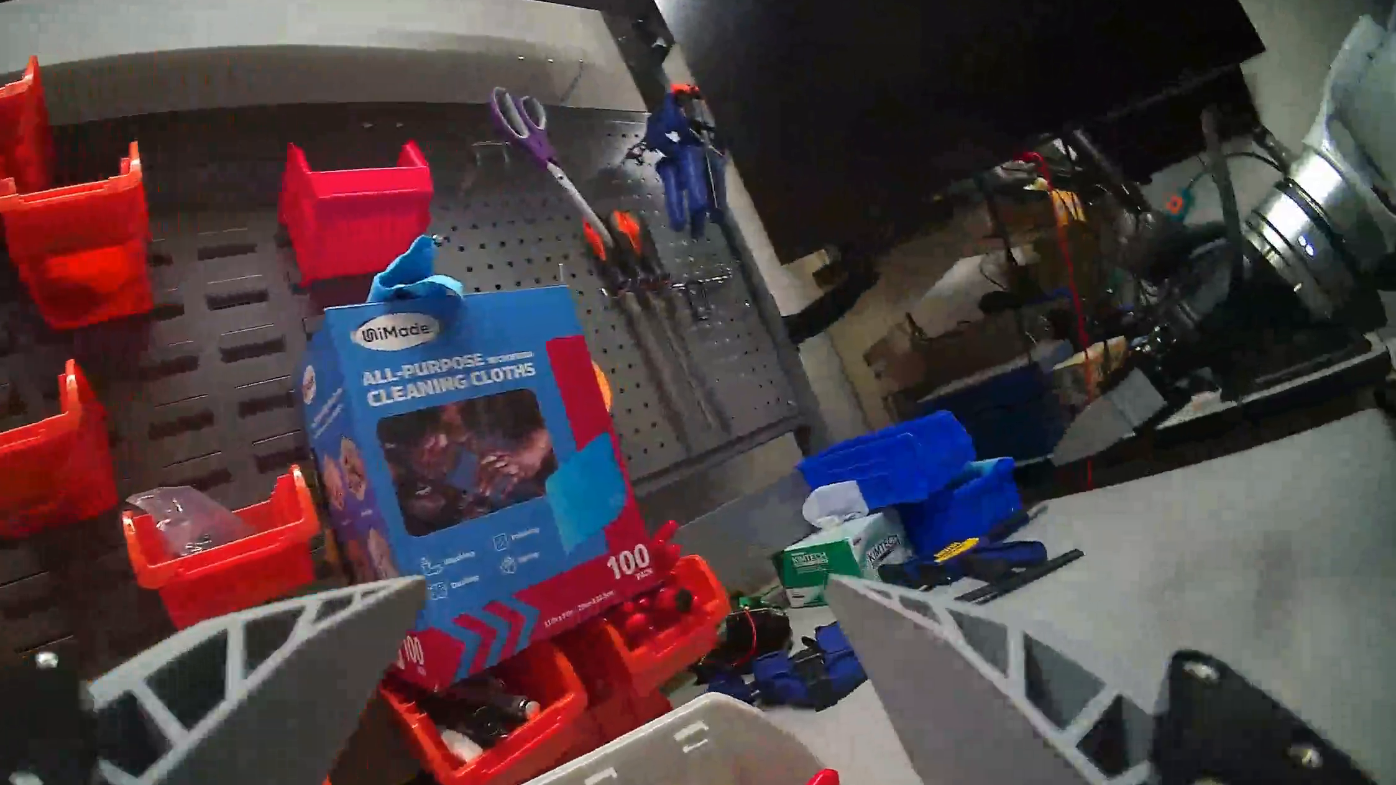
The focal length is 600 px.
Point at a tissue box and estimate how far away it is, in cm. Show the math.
Location: (456, 418)
Endpoints: (416, 299), (527, 644)
Apparent size = √((527 - 416)² + (644 - 299)²) = 362 px
Actual size ≈ 23.2 cm
Depth = focal length × actual size / apparent size = 600 × 23.2 / 362 = 38.5 cm
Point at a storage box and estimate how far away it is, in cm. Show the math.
Location: (854, 547)
Endpoints: (783, 586), (902, 528)
Apparent size = √((902 - 783)² + (586 - 528)²) = 132 px
Actual size ≈ 15.8 cm
Depth = focal length × actual size / apparent size = 600 × 15.8 / 132 = 71.8 cm
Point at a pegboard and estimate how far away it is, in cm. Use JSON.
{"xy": [191, 380], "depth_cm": 47.2}
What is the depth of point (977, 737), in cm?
7.0
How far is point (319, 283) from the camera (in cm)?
55.3
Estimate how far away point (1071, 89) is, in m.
0.534
